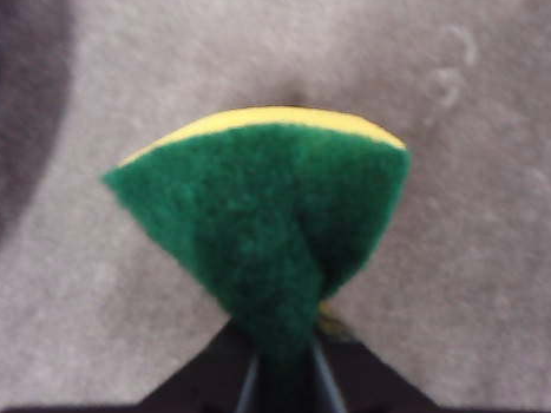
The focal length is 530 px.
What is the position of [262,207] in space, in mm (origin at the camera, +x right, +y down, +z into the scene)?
(-2, 0, 95)

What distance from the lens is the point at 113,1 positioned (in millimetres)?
157

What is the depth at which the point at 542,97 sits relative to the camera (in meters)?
0.149

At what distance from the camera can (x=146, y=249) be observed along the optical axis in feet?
0.505

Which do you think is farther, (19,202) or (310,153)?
(19,202)

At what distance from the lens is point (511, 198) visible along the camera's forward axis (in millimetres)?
148

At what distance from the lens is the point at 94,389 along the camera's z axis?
153 millimetres

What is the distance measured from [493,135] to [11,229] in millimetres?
141

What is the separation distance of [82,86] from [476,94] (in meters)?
0.114

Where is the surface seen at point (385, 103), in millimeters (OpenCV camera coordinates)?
(31, -30, 151)

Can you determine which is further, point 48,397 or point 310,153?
point 48,397

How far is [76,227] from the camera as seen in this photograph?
0.510ft

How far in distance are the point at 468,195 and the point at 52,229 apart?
0.393ft

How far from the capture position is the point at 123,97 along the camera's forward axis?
0.512 feet

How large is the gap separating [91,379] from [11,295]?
0.034 m

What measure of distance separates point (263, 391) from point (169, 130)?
0.269 ft

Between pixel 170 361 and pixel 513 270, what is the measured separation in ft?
0.327

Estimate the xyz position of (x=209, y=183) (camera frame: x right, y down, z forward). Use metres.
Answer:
(-0.012, -0.004, 0.095)

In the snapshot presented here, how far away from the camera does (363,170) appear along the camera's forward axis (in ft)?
0.325

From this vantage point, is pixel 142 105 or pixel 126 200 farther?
pixel 142 105

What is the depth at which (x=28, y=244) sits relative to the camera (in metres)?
0.156
